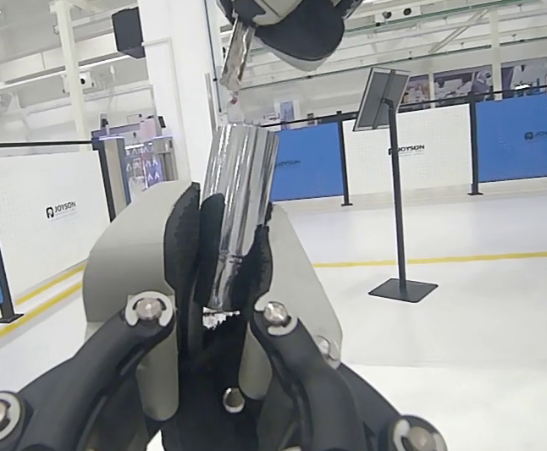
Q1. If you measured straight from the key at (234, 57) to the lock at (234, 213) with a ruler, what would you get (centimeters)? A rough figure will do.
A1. about 5 centimeters

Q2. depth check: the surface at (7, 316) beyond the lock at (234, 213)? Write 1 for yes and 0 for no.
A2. 1

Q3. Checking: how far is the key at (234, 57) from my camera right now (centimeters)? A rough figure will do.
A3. about 13 centimeters

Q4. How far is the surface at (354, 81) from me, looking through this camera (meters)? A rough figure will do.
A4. about 6.01 meters

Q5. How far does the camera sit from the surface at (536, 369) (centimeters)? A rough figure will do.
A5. about 167 centimeters

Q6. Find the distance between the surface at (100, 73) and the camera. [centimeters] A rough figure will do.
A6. about 537 centimeters

